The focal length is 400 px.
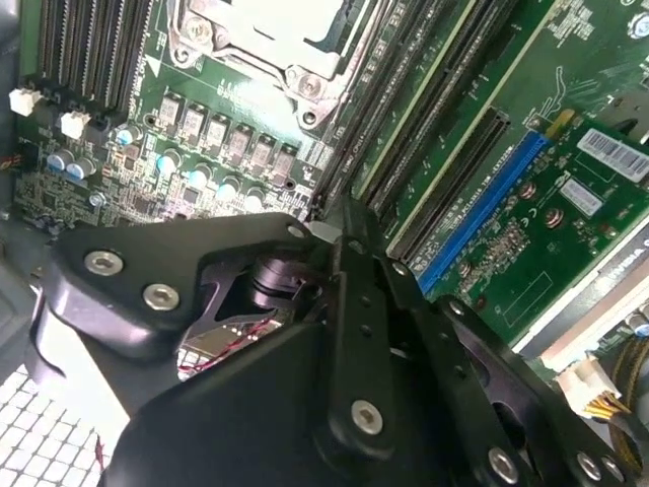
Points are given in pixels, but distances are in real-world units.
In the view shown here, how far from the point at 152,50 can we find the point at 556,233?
6.46 inches

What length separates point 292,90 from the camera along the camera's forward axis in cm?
15.9

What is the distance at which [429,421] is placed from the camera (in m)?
0.076

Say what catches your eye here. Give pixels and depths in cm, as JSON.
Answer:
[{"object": "socket", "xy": [275, 30], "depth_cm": 14.6}]

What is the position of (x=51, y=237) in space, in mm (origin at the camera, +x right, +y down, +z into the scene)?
(-141, -2, 206)

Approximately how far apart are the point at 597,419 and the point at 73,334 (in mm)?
252

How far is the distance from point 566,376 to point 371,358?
20.4 centimetres

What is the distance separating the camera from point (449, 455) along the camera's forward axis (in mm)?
68

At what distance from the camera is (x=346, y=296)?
9.2cm

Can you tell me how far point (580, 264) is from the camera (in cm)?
11.6

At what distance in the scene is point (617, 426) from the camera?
0.647 ft

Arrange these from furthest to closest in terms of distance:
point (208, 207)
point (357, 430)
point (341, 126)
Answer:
point (208, 207)
point (341, 126)
point (357, 430)

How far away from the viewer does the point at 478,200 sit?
18.0cm

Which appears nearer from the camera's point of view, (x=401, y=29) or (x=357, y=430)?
(x=357, y=430)

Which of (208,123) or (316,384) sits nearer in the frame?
(316,384)

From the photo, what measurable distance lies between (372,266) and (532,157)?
0.089 meters

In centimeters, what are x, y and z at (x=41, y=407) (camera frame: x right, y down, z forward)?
(-22.9, 13.5, 32.3)

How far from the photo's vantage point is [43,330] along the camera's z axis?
0.072m
